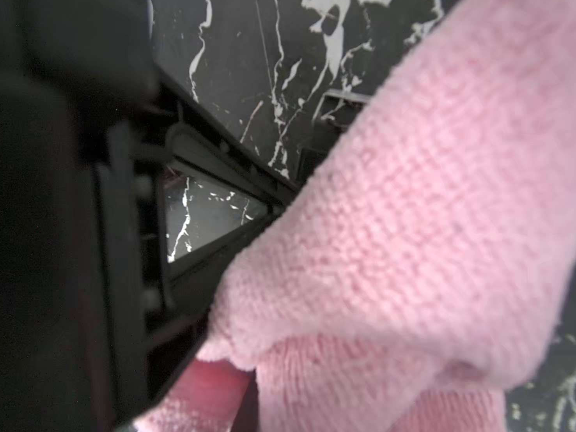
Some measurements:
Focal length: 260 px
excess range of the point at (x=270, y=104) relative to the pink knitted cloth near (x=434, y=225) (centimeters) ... 7
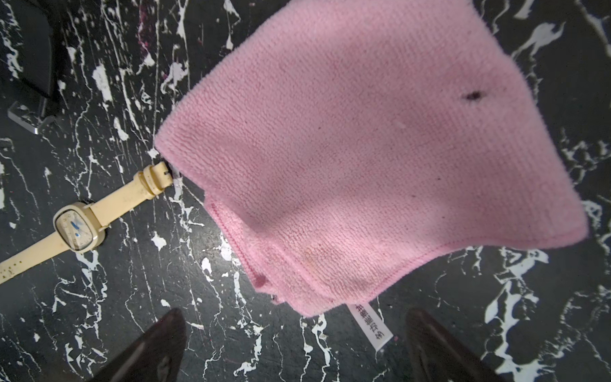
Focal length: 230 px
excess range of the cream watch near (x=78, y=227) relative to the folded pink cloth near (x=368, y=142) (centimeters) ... 4
